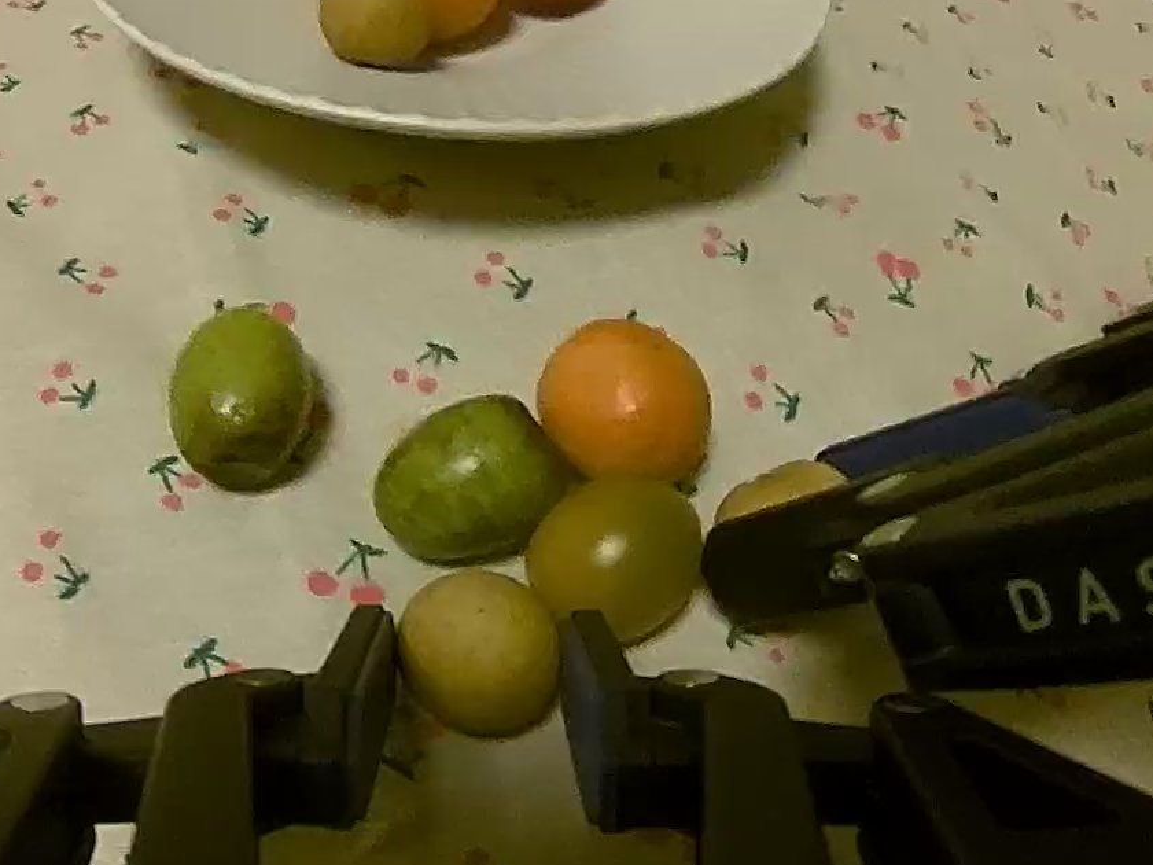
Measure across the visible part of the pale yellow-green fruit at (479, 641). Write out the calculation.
True span ~ 2.6 cm
Edges: (479, 569), (479, 737)
Span in pixels = 737 - 569 = 168 px
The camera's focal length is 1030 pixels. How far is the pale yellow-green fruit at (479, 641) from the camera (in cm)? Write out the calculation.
Depth = focal length * true span / span in pixels = 1030 * 2.6 / 168 = 15.9 cm
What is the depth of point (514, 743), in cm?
16.6
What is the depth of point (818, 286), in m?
0.239
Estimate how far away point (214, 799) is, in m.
0.079
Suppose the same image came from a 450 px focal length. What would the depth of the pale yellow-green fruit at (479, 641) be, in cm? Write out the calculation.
Depth = focal length * true span / span in pixels = 450 * 2.6 / 168 = 7.0 cm
